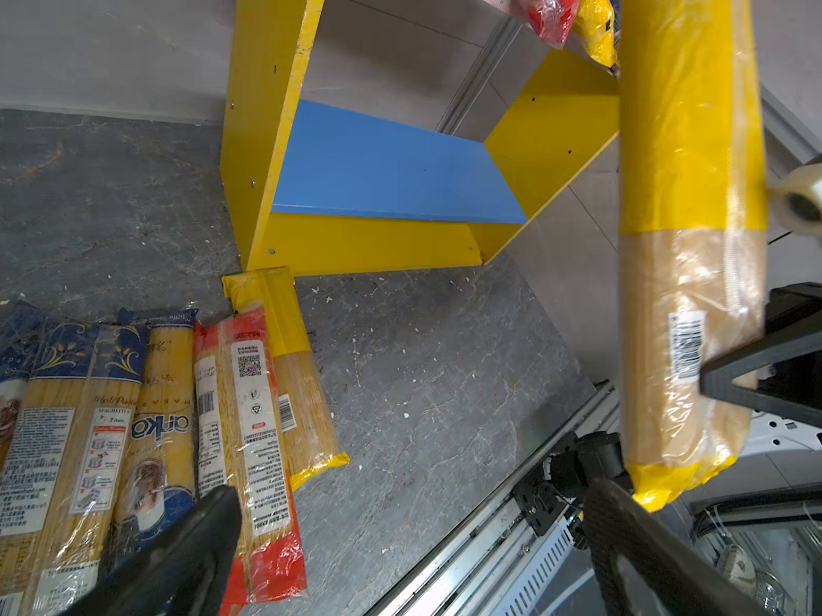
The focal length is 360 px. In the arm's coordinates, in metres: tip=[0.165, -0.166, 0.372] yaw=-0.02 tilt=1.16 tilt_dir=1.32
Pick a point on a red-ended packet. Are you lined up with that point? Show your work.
Red-ended packet: at (236, 381)
Where the gripper would land if lowered straight down: (246, 563)
Error right in the image ~ -0.052 m
Error up in the image ~ 0.153 m
Image right, in the arm's axes = (cos(yaw), sin(yaw)) = (cos(-0.02), sin(-0.02)) = (1.000, -0.020)
Image up, in the arm's axes = (-sin(yaw), cos(yaw)) = (0.020, 1.000)
Move = error right * image right + error up * image up = -0.052 * (1.000, -0.020) + 0.153 * (0.020, 1.000) = (-0.049, 0.154) m
Target = tip + move = (0.165, -0.166) + (-0.049, 0.154) = (0.116, -0.012) m
Length of the move = sqrt((-0.049)**2 + 0.154**2) = 0.162 m
Lined up (within 0.02 m)? 0.162 >= 0.02, so no
